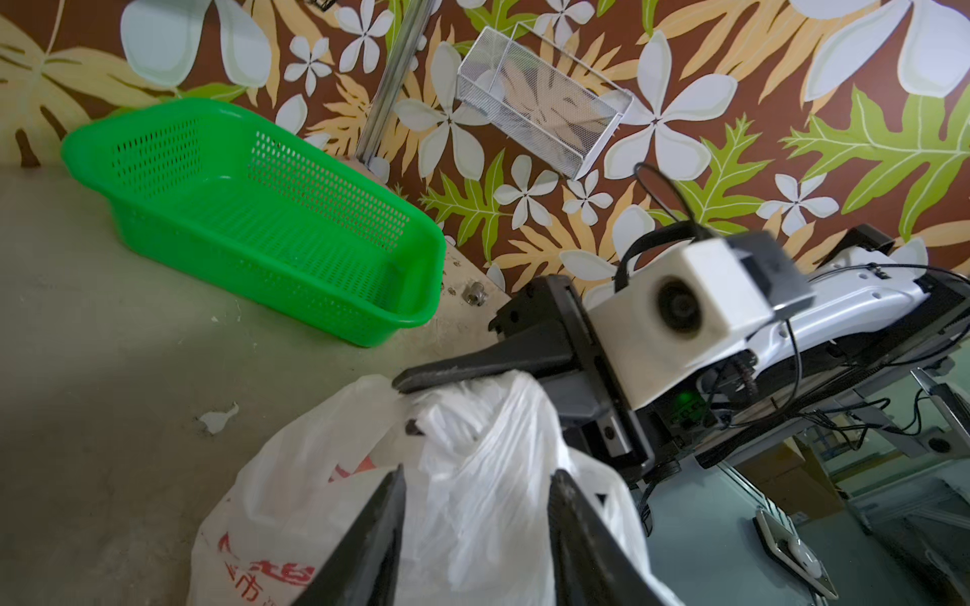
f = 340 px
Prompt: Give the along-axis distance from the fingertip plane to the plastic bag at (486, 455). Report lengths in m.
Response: Approx. 0.018 metres.

